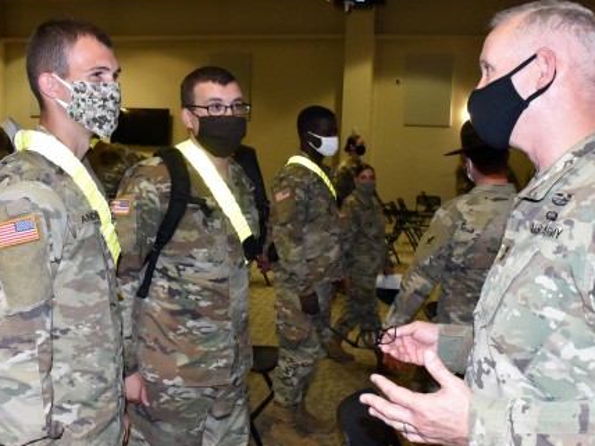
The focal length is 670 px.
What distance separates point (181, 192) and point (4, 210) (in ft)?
2.77

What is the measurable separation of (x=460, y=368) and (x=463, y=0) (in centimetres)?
1167

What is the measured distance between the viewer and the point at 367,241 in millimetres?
5390

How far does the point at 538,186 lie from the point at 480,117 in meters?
0.19

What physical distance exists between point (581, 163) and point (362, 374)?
12.9ft

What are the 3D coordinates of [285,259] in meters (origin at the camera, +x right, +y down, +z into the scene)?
(-0.07, 0.21, 3.80)

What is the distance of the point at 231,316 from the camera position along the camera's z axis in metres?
2.44

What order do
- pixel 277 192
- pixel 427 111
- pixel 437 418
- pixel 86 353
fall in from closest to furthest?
pixel 437 418, pixel 86 353, pixel 277 192, pixel 427 111

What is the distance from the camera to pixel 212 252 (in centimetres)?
241

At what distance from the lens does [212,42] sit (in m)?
13.3

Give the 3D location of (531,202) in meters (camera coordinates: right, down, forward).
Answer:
(0.48, -0.04, 1.38)

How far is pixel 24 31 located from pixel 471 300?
45.3 feet

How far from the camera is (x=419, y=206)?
1267cm

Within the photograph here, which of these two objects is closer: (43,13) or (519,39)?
(519,39)

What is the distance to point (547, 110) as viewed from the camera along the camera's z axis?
1.33m

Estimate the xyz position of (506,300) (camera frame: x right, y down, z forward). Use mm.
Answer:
(408, 152, 1298)

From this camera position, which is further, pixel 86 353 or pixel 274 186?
pixel 274 186

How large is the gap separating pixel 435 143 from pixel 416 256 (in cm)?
1012

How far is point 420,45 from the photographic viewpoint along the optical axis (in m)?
12.5

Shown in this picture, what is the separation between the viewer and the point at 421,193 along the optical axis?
12430 mm

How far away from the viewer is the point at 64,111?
1.87 metres

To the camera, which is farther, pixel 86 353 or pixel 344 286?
pixel 344 286

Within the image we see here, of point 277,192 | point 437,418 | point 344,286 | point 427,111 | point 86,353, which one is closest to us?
point 437,418
